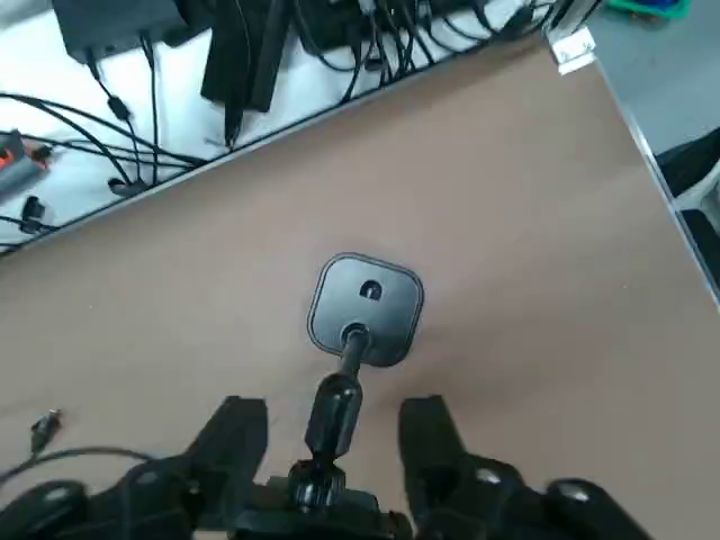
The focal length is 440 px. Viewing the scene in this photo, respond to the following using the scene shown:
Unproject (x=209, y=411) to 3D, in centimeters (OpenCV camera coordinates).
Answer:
(-18.5, 16.5, 52.2)

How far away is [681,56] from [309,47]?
132.6cm

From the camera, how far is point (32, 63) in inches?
21.85

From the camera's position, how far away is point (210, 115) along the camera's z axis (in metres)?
0.55

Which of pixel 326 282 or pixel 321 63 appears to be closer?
pixel 326 282

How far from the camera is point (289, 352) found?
52.6 centimetres

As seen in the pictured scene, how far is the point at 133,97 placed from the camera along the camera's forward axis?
55.4 centimetres

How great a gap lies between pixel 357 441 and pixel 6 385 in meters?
0.43

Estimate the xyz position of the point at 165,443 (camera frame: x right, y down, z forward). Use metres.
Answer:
(-0.238, 0.204, 0.520)

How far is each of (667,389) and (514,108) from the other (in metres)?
0.39

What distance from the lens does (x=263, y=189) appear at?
53.9 cm

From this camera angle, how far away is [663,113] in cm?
129.1

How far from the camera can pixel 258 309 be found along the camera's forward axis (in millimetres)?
529

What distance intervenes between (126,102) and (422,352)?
0.49 metres

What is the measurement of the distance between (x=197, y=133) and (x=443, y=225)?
13.08 inches

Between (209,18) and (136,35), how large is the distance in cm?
9.2

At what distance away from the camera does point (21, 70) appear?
0.56 meters

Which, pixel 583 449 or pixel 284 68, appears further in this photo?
pixel 284 68

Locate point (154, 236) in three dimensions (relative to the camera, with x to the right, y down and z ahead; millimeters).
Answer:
(-258, -47, 536)

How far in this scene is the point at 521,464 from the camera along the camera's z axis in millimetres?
516

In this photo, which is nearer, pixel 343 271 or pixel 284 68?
pixel 343 271
